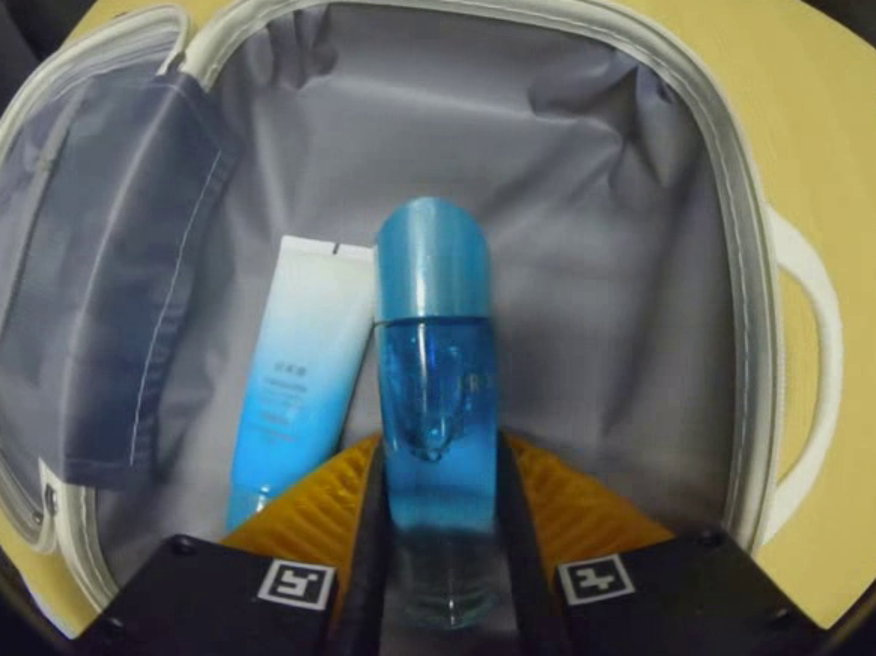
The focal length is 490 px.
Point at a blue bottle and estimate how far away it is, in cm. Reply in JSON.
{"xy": [435, 355], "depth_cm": 12.3}
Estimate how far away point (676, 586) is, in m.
0.062
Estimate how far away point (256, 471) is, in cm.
15.3
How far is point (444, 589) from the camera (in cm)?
11.6
